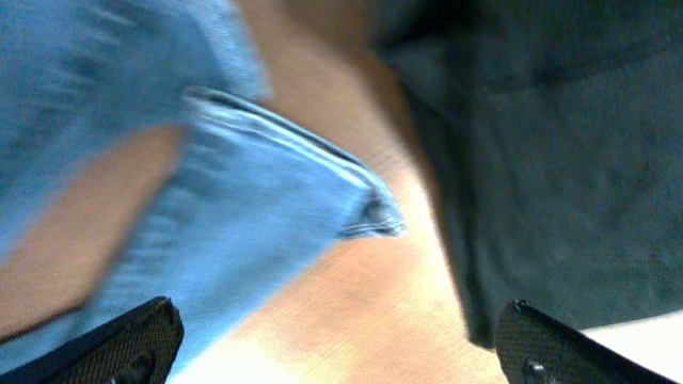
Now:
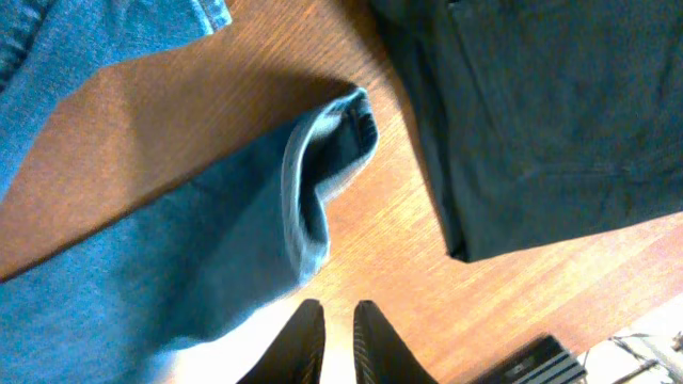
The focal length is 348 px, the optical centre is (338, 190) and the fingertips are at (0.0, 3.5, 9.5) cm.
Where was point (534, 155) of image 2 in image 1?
[566, 239]
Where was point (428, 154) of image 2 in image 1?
[452, 233]
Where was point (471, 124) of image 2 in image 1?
[501, 206]
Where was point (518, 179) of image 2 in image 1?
[547, 263]
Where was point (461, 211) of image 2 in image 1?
[484, 292]
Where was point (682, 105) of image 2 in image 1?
out of view
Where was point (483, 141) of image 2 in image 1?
[513, 223]
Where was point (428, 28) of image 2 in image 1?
[463, 115]
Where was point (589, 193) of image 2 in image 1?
[622, 280]
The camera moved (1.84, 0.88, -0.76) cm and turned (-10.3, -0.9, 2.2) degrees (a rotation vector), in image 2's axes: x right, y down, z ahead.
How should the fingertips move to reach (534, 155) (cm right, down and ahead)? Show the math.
Match in image 1: (566, 239)
Lens distortion: small
Corrected for the turn = (566, 239) rotated by (10.3, 0.9, -2.2) degrees = (573, 167)
Shift in x = 573 - 534 = 39 px
Pixels from centre = 573 - 338 = 235 px
Depth = (focal length * move right - pixels from centre * move ahead) / shift = (348 * 1.84 - 235 * (-0.76)) / 39 = (640.32 - (-178.6)) / 39 = 818.92 / 39 = 21.0 cm
Right of the camera = (x - centre x) * depth / focal length = (534 - 338) * 21.0 / 348 = 11.8 cm
Down from the camera = (y - centre y) * depth / focal length = (155 - 190) * 21.0 / 348 = -2.1 cm
Offset = (right, down, depth) - fingertips = (11.8, -2.1, 21.0) - (0.0, 3.5, 9.5) = (11.8, -5.6, 11.5) cm
If I closed now, would that point be between the fingertips? no
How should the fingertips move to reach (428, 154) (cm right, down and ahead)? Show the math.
Match in image 1: (452, 233)
Lens distortion: small
Corrected for the turn = (452, 233) rotated by (10.3, 0.9, -2.2) degrees = (458, 166)
Shift in x = 458 - 428 = 30 px
Pixels from centre = 458 - 338 = 120 px
Depth = (focal length * move right - pixels from centre * move ahead) / shift = (348 * 1.84 - 120 * (-0.76)) / 30 = (640.32 - (-91.2)) / 30 = 731.52 / 30 = 24.4 cm
Right of the camera = (x - centre x) * depth / focal length = (428 - 338) * 24.4 / 348 = 6.3 cm
Down from the camera = (y - centre y) * depth / focal length = (154 - 190) * 24.4 / 348 = -2.5 cm
Offset = (right, down, depth) - fingertips = (6.3, -2.5, 24.4) - (0.0, 3.5, 9.5) = (6.3, -6.0, 14.9) cm
If I closed now, would that point be between the fingertips? no
